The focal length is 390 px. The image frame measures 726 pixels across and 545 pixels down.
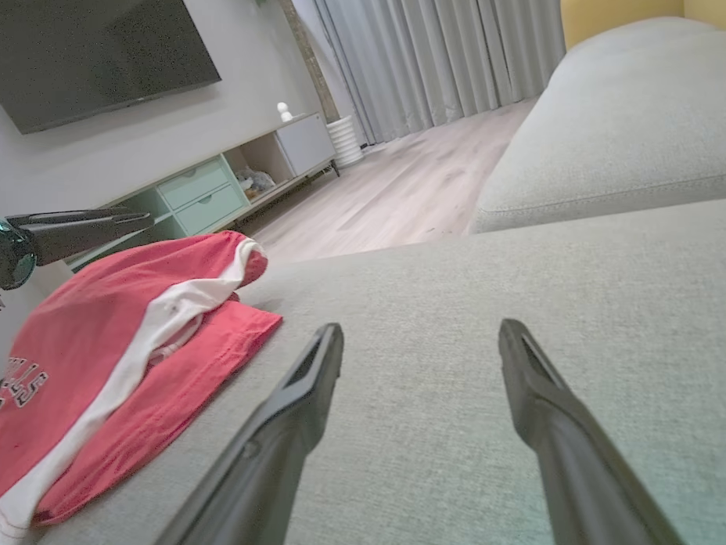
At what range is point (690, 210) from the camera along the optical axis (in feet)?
0.820

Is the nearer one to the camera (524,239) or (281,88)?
(524,239)

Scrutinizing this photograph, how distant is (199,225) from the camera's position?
2154 mm

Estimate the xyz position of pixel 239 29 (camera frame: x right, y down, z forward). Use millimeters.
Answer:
(-839, -1678, 2907)

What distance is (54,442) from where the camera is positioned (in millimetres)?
270

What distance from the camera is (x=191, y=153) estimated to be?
8.307 feet

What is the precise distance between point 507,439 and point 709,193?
39.6 cm

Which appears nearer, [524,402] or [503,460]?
[524,402]

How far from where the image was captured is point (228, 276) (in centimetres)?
36.0

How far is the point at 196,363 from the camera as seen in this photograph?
0.283m

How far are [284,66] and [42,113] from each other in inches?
69.89

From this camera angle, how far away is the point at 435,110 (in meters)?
3.497

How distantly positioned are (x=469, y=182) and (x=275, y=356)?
64.51 inches

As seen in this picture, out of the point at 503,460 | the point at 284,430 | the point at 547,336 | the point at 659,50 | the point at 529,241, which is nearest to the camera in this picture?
the point at 284,430

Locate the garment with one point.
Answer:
[109, 342]

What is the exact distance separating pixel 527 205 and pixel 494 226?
1.95 inches

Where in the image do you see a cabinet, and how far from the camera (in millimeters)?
(211, 198), 2237 millimeters

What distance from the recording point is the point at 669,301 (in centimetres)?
17.9

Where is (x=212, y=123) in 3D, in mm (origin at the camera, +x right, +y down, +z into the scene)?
(-943, -940, 2666)
